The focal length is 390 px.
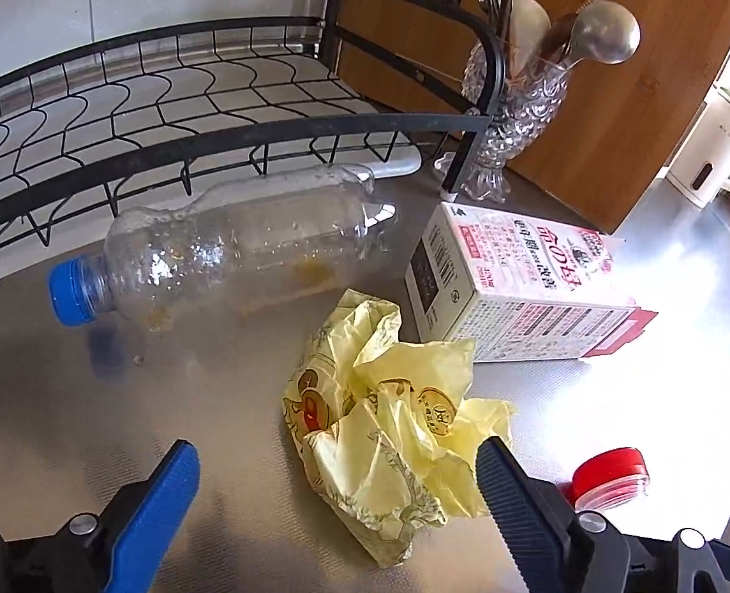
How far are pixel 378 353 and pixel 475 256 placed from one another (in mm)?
58

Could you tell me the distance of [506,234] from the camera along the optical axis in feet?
0.579

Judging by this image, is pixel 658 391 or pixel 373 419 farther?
pixel 658 391

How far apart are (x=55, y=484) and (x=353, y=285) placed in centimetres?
18.0

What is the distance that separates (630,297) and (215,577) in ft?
0.773

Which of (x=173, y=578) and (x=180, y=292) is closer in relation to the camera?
(x=173, y=578)

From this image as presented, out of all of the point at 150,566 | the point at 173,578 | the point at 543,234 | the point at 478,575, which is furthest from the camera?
the point at 543,234

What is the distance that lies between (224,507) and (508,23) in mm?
336

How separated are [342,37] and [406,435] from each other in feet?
1.169

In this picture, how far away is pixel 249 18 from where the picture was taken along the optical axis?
30.5cm

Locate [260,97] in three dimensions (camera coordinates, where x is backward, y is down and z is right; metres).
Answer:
(-0.260, -0.151, -0.075)

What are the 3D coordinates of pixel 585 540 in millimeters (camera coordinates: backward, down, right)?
(-61, 49, 47)

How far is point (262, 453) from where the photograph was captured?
14.7 cm

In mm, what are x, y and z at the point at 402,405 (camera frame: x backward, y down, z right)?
(-122, 34, 12)

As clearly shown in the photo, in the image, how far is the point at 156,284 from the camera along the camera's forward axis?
0.482 ft

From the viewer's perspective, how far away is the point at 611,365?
0.742 ft

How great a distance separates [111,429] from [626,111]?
16.12 inches

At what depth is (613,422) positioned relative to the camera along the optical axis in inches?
7.74

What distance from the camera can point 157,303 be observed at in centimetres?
15.0

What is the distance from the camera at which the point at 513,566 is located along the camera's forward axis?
0.134 m

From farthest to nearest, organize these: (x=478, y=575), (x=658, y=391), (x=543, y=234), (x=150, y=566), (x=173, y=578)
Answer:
(x=658, y=391), (x=543, y=234), (x=478, y=575), (x=173, y=578), (x=150, y=566)

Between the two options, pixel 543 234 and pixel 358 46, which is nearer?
pixel 543 234

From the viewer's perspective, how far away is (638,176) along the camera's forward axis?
0.907ft
